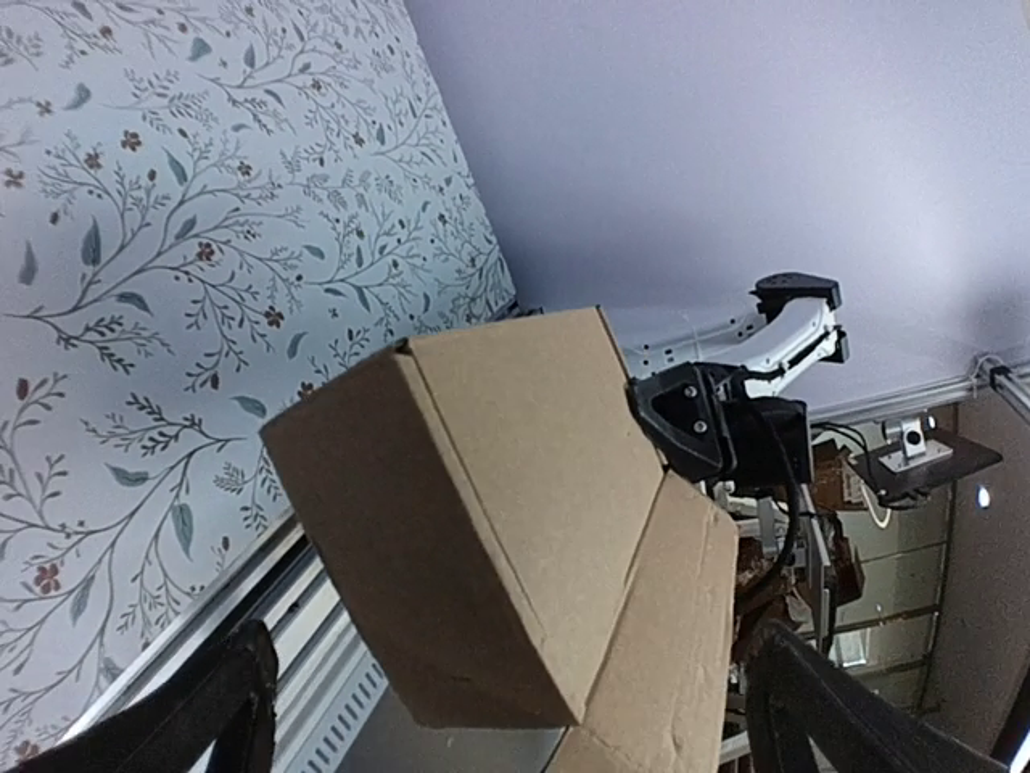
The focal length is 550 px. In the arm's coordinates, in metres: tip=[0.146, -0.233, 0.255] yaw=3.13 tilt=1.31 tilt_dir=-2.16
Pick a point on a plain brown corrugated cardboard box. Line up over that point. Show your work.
Plain brown corrugated cardboard box: at (531, 578)
Spot straight below the gripper: (47, 591)
Gap right in the image ≈ 0.014 m
Gap up in the image ≈ 0.018 m
Image right, in the arm's axes = (cos(yaw), sin(yaw)) = (cos(3.13), sin(3.13)) = (-1.000, 0.012)
Image up, in the arm's axes = (-sin(yaw), cos(yaw)) = (-0.012, -1.000)
Move = gap right · image right + gap up · image up = 0.014 · (-1.000, 0.012) + 0.018 · (-0.012, -1.000) = (-0.014, -0.018) m
Goal = tip + move = (0.146, -0.233) + (-0.014, -0.018) = (0.132, -0.251) m
Distance to move = √((-0.014)² + (-0.018)²) = 0.023 m
Already lined up (within 0.02 m)? 0.023 ≥ 0.02, so no
